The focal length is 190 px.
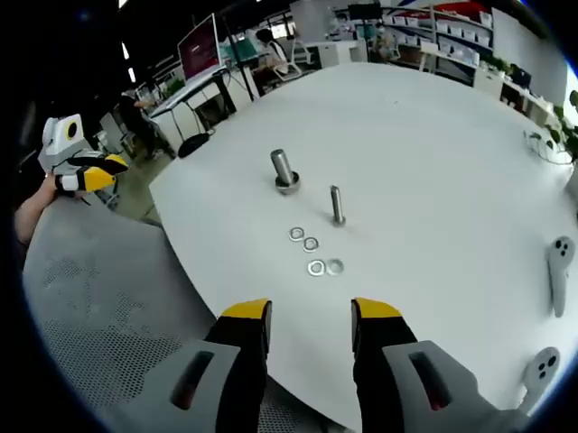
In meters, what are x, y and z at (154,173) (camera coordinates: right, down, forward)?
(-2.449, -0.705, 2.380)

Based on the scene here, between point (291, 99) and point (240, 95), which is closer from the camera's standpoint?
point (291, 99)

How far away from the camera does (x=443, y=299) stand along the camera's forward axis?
14.9cm

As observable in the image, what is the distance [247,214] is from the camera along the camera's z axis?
0.273 meters

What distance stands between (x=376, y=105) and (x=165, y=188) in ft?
1.919

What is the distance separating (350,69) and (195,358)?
1.019m

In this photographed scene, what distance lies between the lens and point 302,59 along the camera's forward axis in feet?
8.903

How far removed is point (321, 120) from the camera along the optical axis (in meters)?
0.397

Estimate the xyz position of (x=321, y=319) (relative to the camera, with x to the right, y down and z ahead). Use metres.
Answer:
(0.017, 0.103, 0.171)

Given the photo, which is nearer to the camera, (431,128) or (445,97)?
(431,128)

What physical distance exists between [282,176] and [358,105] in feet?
1.069

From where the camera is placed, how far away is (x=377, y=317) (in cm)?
7.8

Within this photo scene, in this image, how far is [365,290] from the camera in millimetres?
179

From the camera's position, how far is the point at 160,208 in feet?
1.150

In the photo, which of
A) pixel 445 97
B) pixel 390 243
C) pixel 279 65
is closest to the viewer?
pixel 390 243

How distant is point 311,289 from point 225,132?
50.1 cm

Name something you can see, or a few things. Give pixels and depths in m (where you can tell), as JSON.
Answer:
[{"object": "grey mesh chair", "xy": [99, 307]}, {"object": "white table", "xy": [433, 144], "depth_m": 0.284}, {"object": "thinner threaded stud", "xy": [337, 205], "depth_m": 0.202}]

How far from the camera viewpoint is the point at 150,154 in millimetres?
2941
